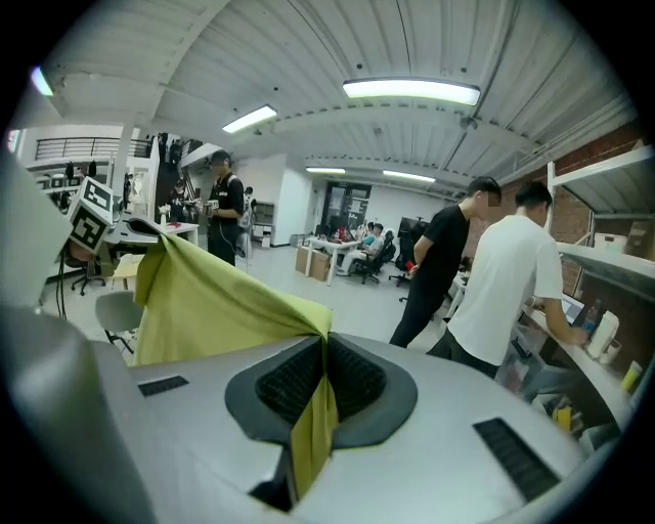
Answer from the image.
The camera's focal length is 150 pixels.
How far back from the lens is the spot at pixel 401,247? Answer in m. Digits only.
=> 3.16
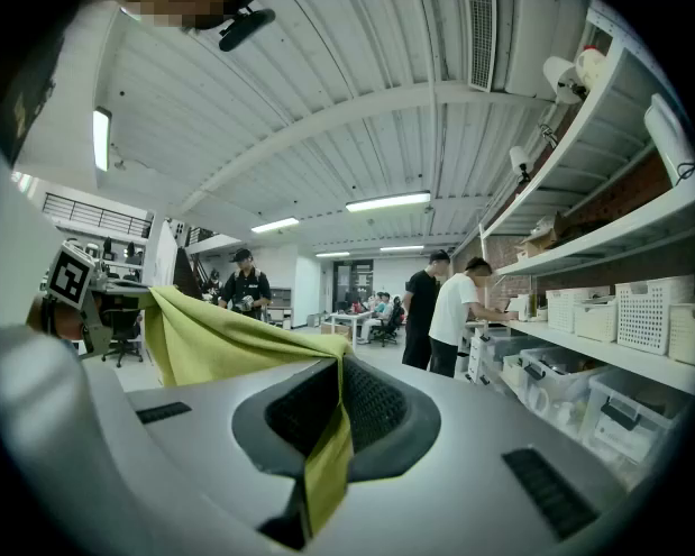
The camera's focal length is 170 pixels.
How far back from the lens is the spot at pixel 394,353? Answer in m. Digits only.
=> 3.21
